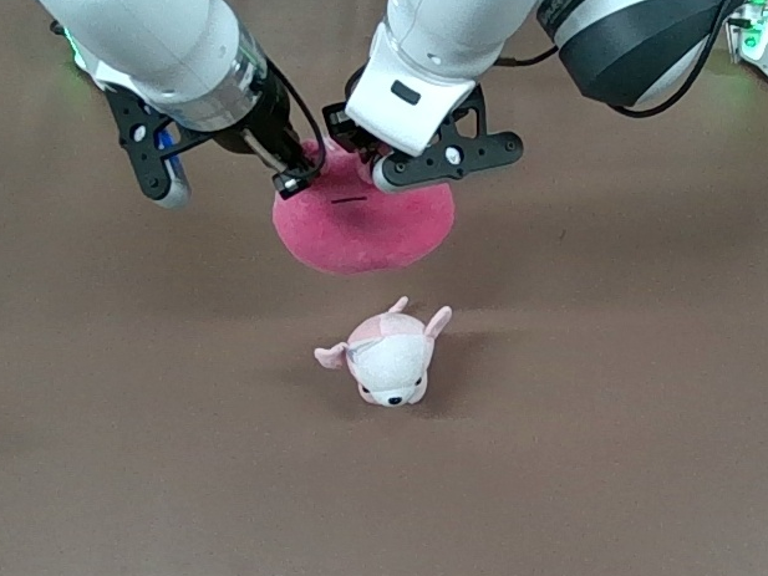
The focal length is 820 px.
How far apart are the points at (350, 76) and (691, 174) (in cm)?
54.8
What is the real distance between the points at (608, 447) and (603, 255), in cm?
28.2
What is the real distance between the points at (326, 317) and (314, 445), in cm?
18.4
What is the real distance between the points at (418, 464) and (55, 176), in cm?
71.6
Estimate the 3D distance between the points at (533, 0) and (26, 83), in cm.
110.5
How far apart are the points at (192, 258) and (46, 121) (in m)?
0.344
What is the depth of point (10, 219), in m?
1.222
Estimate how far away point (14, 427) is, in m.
1.109
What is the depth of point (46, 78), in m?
1.302
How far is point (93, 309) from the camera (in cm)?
117.4
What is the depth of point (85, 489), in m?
1.079
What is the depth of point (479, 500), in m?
1.062
